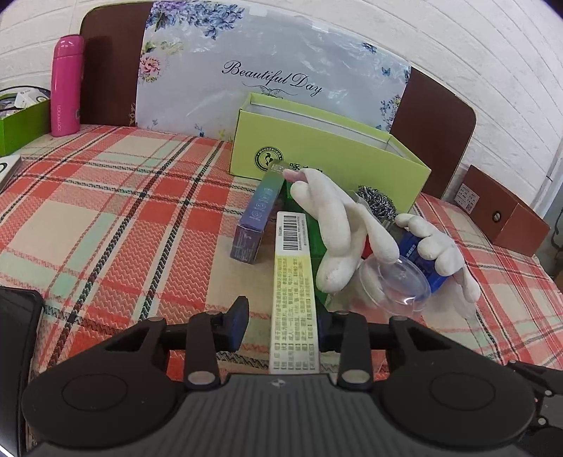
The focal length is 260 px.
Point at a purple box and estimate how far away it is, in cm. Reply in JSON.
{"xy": [251, 226], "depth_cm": 20.2}
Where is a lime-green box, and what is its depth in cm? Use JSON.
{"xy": [350, 151], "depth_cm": 30.7}
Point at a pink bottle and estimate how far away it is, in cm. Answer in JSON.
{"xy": [71, 122], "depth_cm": 33.6}
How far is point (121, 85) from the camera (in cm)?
35.9
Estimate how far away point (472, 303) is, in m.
0.263
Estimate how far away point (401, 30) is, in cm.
33.5
